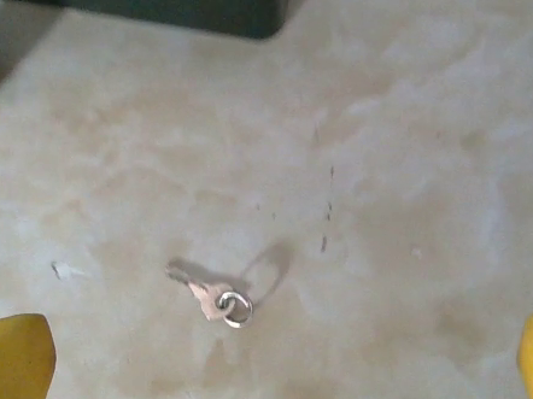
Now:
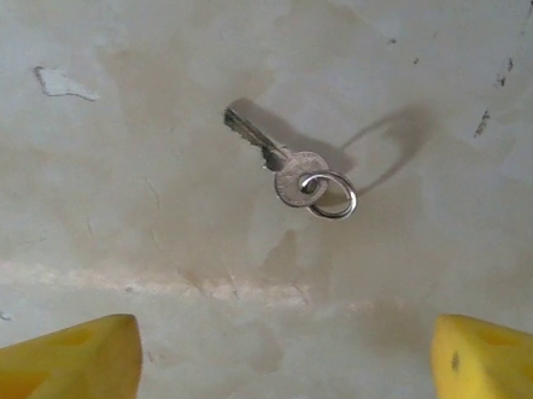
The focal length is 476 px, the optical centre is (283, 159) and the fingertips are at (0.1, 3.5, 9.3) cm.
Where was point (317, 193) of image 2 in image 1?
[229, 307]
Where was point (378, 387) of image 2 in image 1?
out of view
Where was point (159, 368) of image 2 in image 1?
out of view
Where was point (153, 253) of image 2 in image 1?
[130, 374]
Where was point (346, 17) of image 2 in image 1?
[229, 200]
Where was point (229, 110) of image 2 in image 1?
[168, 266]
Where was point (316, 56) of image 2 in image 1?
[215, 224]
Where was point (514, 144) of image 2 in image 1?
[347, 252]
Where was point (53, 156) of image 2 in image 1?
[63, 318]
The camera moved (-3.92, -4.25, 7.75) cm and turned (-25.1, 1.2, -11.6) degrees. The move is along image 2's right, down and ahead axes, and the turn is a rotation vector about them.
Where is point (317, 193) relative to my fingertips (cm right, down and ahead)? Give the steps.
In image 1: (229, 307)
Lens distortion: small
Corrected for the turn = (229, 307) rotated by (25.1, -1.2, 11.6) degrees = (214, 81)
Parallax in y = 81 - 193 = -112 px
Pixels from centre = 81 - 159 = -78 px
Depth = (focal length * move down - pixels from centre * move ahead) / parallax = (476 * (-4.25) - (-78) * 7.75) / (-112) = (-2023 - (-604.5)) / (-112) = -1418.5 / (-112) = 12.7 cm
Right of the camera = (x - centre x) * depth / focal length = (317 - 283) * 12.7 / 476 = 0.9 cm
Down from the camera = (y - centre y) * depth / focal length = (193 - 159) * 12.7 / 476 = 0.9 cm
Offset = (right, down, depth) - fingertips = (0.9, 0.9, 12.7) - (0.1, 3.5, 9.3) = (0.8, -2.6, 3.4) cm
Would closing now pinch that exact spot? no
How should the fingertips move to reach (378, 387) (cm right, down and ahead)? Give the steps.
In image 1: out of view, so can't triangulate
Estimated depth ~ 14.3 cm
Right of the camera = (x - centre x) * depth / focal length = (378 - 283) * 14.3 / 476 = 2.9 cm
Down from the camera = (y - centre y) * depth / focal length = (387 - 159) * 14.3 / 476 = 6.8 cm
Offset = (right, down, depth) - fingertips = (2.9, 6.8, 14.3) - (0.1, 3.5, 9.3) = (2.8, 3.3, 5.0) cm
Would closing now pinch that exact spot? no
